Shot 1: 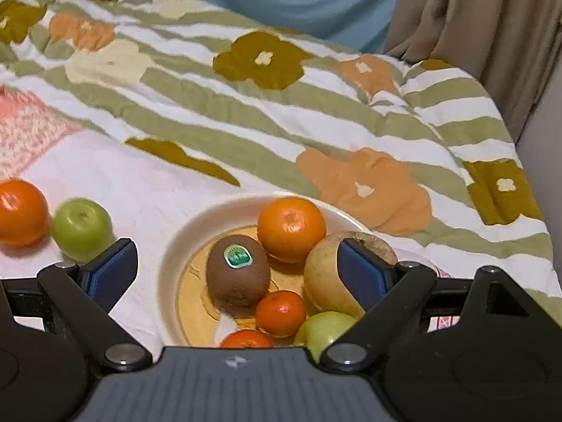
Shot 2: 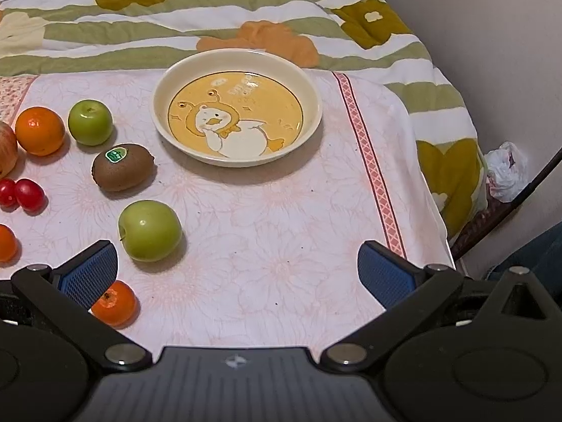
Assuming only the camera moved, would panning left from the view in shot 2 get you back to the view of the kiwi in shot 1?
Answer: yes
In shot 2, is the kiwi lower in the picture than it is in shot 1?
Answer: no
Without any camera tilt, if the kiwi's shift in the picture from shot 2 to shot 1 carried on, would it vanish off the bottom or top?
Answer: bottom
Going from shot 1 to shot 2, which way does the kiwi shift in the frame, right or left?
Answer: left
